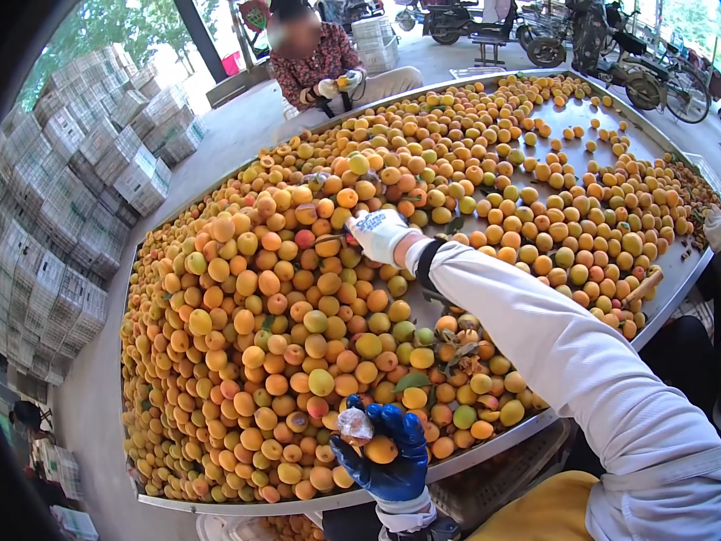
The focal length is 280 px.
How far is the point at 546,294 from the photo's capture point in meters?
0.239

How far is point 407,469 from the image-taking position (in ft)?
0.891

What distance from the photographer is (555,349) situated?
0.667 ft

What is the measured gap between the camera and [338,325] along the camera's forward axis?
494 mm

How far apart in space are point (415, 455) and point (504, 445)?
15.3cm

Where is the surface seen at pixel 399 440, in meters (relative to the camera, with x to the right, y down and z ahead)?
(0.042, 0.205, 0.287)

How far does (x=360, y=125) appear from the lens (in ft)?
2.548

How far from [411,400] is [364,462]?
14.9 centimetres

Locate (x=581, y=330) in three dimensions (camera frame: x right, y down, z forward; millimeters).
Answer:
(203, 57, 192)

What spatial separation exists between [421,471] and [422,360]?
0.192 meters

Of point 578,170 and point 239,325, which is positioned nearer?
point 239,325

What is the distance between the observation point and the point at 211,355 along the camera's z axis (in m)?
0.449

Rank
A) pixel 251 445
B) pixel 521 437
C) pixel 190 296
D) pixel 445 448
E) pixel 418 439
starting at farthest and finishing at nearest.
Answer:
pixel 190 296, pixel 251 445, pixel 445 448, pixel 521 437, pixel 418 439

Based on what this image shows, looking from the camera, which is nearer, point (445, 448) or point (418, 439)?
point (418, 439)

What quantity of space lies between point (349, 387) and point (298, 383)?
0.089m

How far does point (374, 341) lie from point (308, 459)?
25.3 cm

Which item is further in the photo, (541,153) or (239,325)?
(541,153)

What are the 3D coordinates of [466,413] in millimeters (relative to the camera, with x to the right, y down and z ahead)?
(163, 229, 375)

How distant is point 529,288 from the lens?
25.3 centimetres

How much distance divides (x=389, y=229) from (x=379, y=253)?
0.138 ft

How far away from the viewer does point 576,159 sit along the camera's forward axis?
1.997ft

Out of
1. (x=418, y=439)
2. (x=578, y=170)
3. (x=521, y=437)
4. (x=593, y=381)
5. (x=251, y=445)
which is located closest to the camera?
(x=593, y=381)

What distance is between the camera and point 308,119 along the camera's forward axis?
3.472 ft
